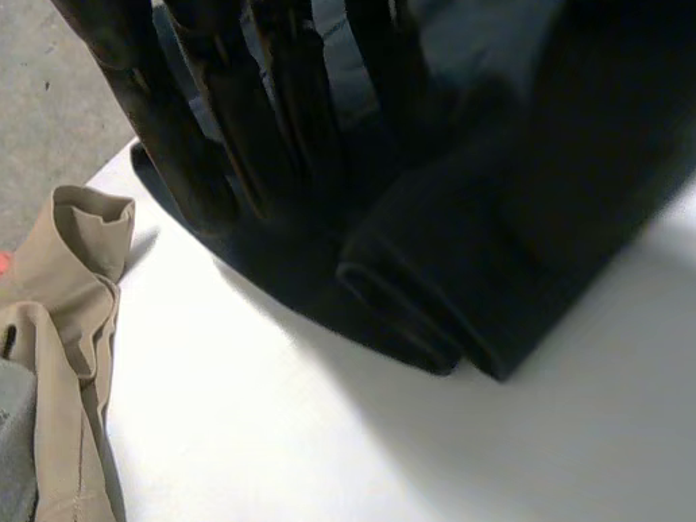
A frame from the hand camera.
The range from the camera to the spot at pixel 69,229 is 27.4 centimetres.
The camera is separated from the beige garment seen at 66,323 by 26.8 centimetres.
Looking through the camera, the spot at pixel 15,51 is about 55.7 centimetres away.
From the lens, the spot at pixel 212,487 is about 15.1 centimetres away.
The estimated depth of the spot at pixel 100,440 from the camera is 20.1 centimetres.
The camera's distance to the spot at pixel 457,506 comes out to 10.9 centimetres.
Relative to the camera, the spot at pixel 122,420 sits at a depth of 20.4 centimetres.
